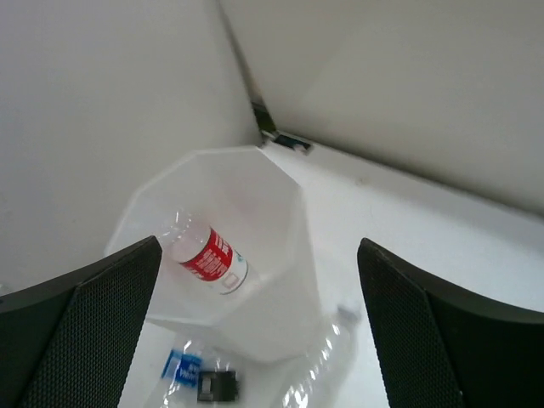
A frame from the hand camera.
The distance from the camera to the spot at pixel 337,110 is 0.658 meters.
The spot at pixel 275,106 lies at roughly 0.790 meters from the camera.
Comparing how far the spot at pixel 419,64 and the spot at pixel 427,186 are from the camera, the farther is the spot at pixel 427,186.
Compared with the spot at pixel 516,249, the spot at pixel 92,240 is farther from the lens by 0.149 meters.
